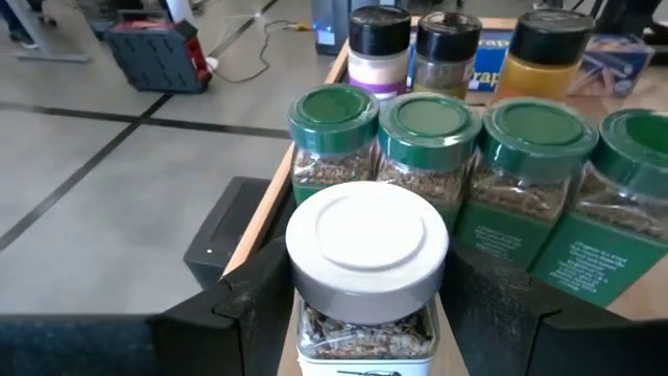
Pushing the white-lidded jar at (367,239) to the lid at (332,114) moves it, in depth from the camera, farther
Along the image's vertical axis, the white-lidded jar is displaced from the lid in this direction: down.
